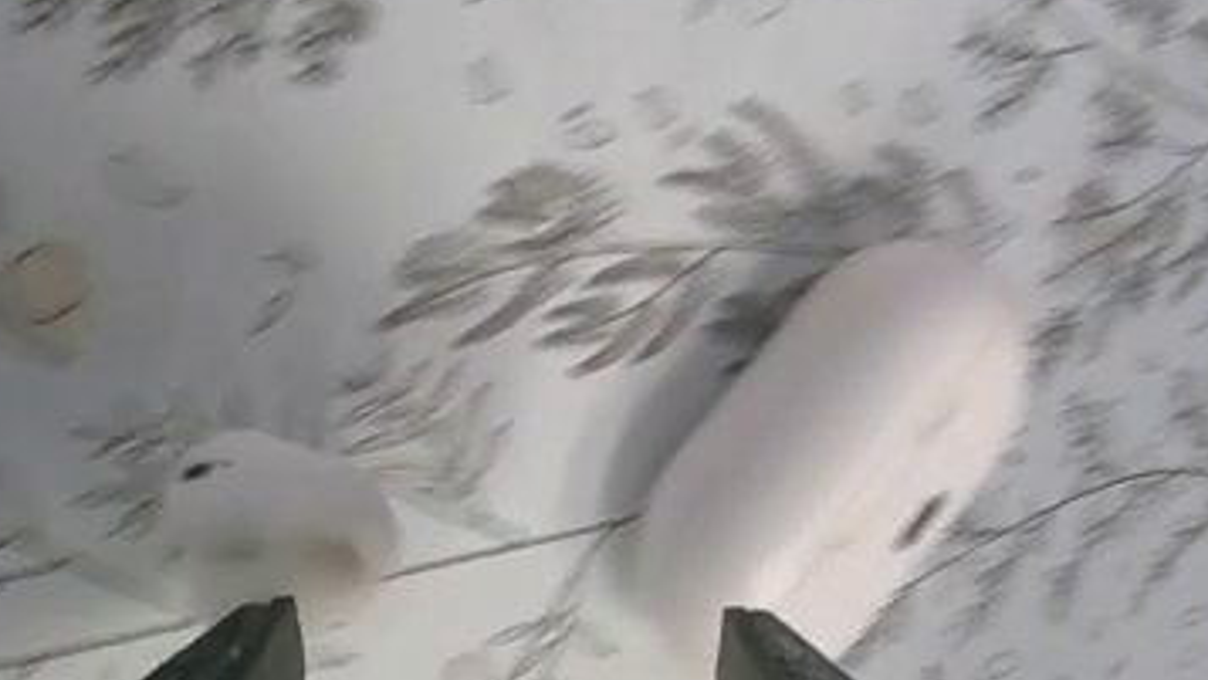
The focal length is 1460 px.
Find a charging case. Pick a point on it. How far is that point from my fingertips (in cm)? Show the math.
Where the fingertips would meet: pixel (499, 635), depth ≈ 14.9 cm
Charging case: pixel (827, 471), depth ≈ 18.2 cm
Ahead = object depth - fingertip depth = 18.2 - 14.9 = 3.3 cm
Right of the fingertips ≈ 4.0 cm
Down from the fingertips ≈ -1.6 cm
Total distance = sqrt(ahead^2 + right^2 + down^2) = sqrt(3.3^2 + 4.0^2 + (-1.6)^2) = 5.4 cm
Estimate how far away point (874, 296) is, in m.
0.188
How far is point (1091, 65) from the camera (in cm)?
22.1
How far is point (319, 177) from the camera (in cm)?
15.2
